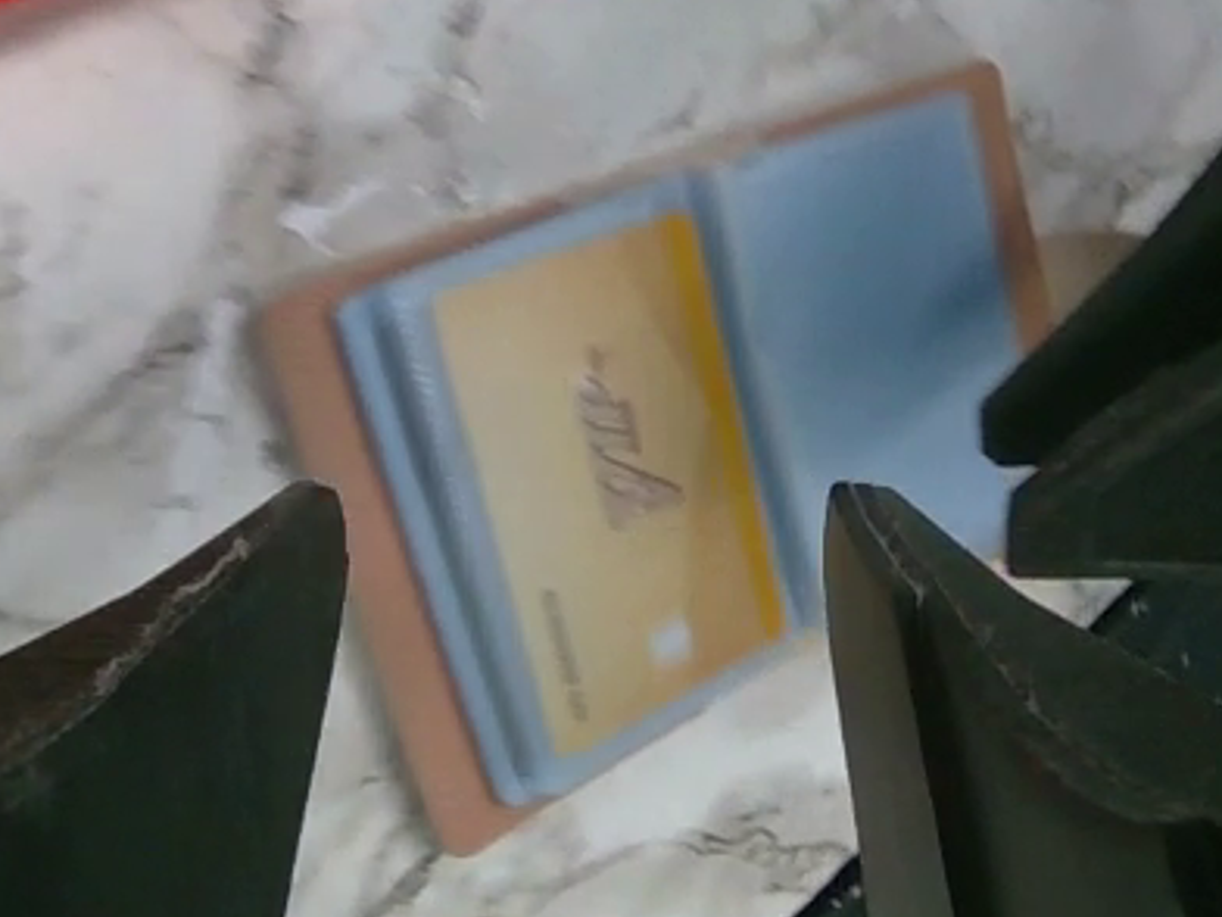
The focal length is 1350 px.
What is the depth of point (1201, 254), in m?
0.207
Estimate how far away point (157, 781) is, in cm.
8.9
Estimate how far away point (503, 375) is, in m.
0.226
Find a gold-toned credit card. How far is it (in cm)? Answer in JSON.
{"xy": [581, 341], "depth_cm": 23.4}
